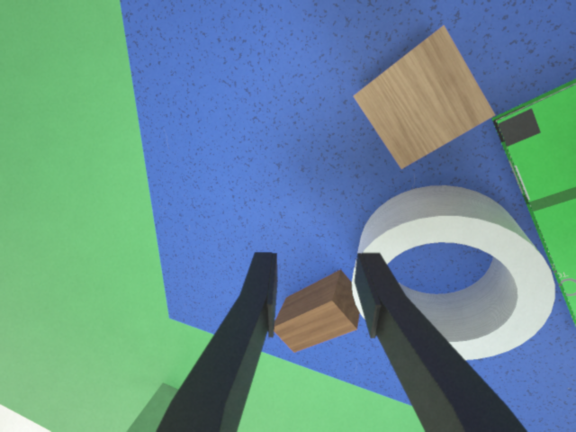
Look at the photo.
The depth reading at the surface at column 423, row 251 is 22.1 centimetres.
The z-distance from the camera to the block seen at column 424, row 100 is 13.9 centimetres.
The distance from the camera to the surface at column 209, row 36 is 20.2 centimetres.
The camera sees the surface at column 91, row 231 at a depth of 169.2 centimetres.
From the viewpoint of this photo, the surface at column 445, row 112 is 13.8 centimetres away.
